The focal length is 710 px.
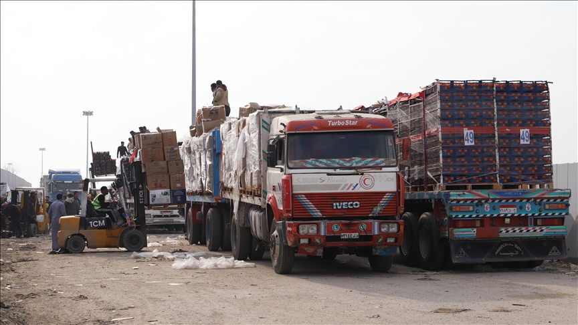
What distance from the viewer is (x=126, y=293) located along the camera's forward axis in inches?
448

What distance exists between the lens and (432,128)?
14.4 metres

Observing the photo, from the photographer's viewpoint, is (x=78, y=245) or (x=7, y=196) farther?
(x=7, y=196)

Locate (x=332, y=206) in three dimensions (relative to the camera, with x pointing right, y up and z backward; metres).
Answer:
(0.80, -0.81, -12.93)

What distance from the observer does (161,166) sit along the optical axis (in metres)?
22.9

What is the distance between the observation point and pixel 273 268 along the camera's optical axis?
14906 millimetres

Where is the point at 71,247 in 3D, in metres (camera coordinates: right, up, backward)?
(-6.09, -2.37, -19.81)

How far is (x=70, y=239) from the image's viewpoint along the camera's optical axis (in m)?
19.8

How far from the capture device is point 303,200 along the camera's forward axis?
12.9 m

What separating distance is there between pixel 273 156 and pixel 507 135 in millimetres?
4739

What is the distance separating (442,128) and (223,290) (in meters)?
5.50

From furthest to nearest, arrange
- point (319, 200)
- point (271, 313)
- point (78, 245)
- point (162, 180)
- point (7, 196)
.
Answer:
1. point (7, 196)
2. point (162, 180)
3. point (78, 245)
4. point (319, 200)
5. point (271, 313)

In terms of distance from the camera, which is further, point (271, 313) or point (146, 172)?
point (146, 172)

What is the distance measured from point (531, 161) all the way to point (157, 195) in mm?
12839

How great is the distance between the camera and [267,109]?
49.7ft

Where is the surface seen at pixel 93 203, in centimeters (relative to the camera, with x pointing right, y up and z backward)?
(-553, -117, -2009)

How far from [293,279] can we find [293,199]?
4.93 ft

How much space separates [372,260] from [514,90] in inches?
176

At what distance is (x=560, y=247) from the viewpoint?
13953 mm

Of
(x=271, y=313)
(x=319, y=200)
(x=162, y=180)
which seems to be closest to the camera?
(x=271, y=313)

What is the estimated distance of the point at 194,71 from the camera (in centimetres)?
3095

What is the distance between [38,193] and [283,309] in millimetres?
28758

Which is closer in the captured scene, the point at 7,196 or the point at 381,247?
the point at 381,247
